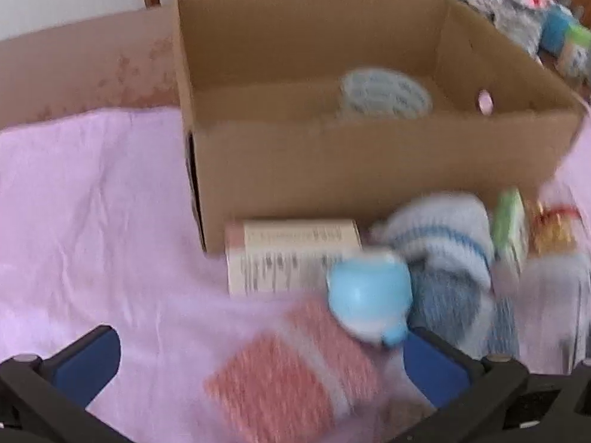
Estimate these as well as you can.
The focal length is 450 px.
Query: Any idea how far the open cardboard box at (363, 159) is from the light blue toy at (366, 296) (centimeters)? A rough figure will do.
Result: 8 cm
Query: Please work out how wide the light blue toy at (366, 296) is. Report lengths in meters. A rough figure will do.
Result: 0.05 m
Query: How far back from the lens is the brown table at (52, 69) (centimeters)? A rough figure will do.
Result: 50 cm
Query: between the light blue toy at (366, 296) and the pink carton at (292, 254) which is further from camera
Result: the pink carton
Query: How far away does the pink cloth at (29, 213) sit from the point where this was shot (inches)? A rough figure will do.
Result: 13 in
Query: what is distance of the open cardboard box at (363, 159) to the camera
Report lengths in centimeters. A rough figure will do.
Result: 25 cm
